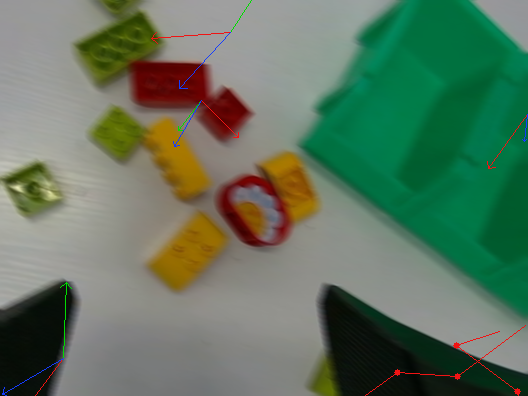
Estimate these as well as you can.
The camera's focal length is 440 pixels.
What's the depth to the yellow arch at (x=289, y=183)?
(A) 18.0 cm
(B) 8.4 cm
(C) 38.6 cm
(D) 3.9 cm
C
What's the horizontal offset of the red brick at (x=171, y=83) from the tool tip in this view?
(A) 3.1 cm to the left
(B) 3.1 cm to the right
A
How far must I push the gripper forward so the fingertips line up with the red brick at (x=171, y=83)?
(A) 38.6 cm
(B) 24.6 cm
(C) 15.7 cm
B
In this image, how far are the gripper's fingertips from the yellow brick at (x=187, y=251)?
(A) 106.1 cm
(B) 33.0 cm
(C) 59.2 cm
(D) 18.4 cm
D
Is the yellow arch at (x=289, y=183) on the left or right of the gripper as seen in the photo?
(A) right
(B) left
A
